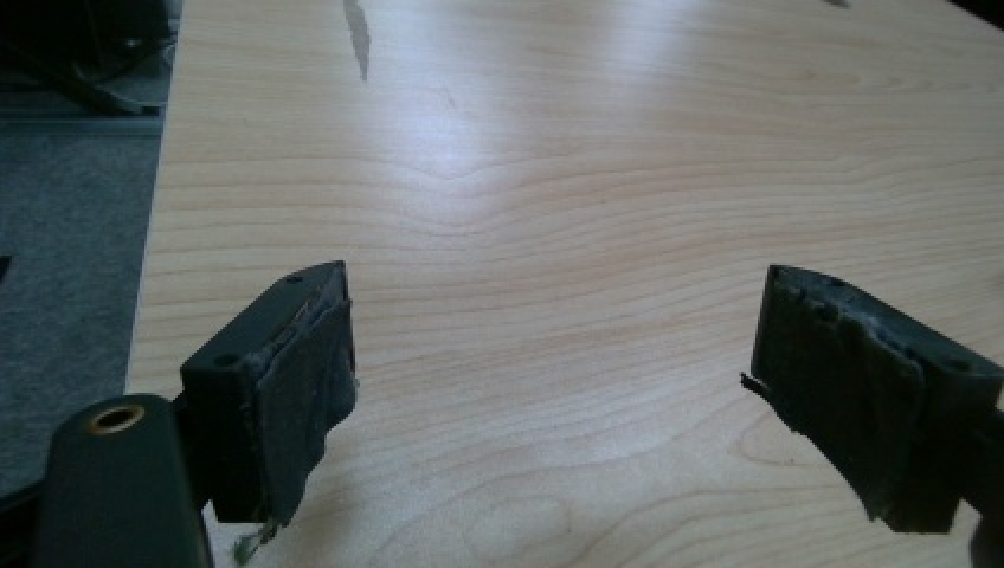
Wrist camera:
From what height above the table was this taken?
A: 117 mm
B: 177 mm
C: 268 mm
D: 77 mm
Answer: A
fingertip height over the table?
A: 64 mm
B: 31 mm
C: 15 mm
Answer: B
